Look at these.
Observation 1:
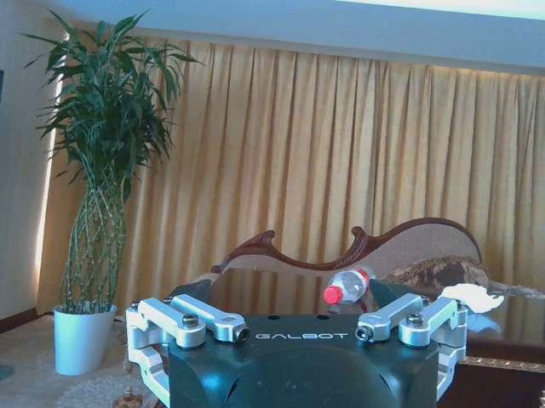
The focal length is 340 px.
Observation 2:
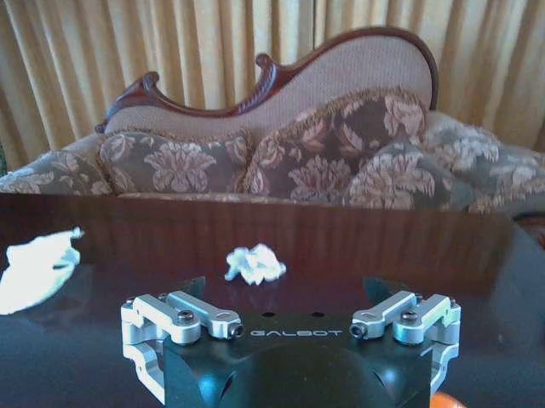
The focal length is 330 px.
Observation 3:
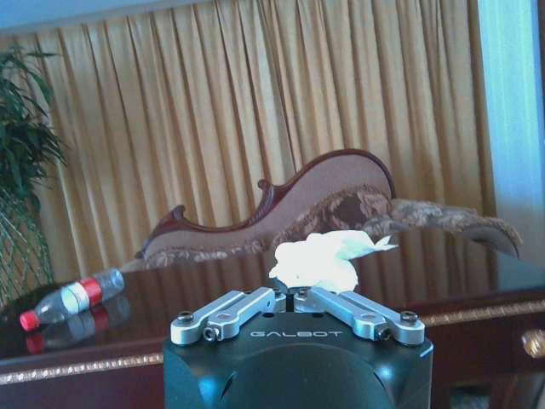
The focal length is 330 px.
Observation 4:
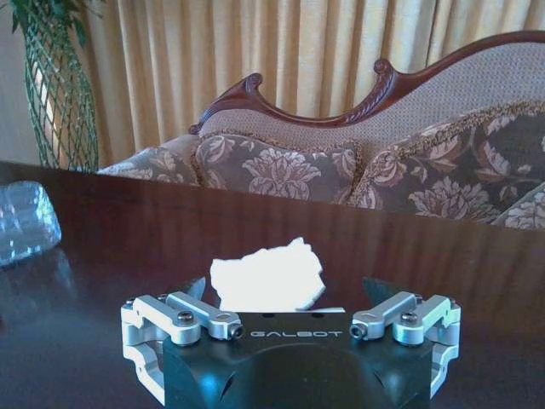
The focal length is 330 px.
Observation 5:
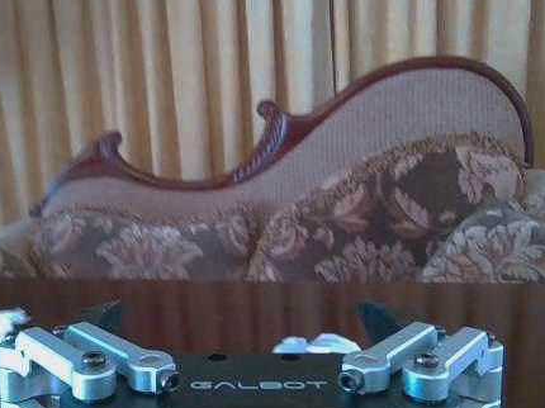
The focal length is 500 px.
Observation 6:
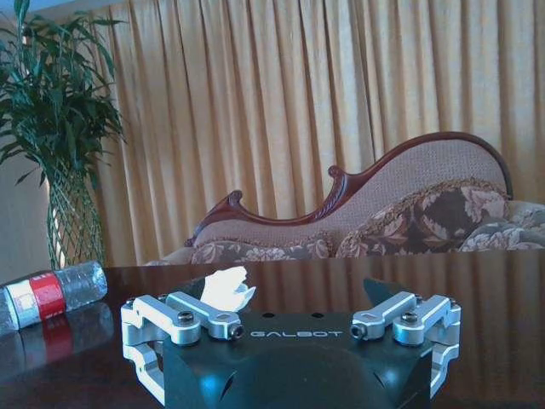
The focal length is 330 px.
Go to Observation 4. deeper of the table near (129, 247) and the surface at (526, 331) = table near (129, 247)
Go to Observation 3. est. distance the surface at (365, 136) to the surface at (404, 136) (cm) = 30
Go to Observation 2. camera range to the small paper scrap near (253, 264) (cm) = 38
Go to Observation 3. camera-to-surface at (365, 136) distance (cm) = 264
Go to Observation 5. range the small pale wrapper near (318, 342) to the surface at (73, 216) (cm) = 134
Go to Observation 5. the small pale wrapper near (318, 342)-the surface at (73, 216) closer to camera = small pale wrapper near (318, 342)
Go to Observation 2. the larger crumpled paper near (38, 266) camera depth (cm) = 36
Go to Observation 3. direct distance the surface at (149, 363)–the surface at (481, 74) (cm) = 296
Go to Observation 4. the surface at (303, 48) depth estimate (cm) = 192
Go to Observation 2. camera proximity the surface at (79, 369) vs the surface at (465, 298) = surface at (79, 369)
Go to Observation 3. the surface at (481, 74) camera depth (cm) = 251
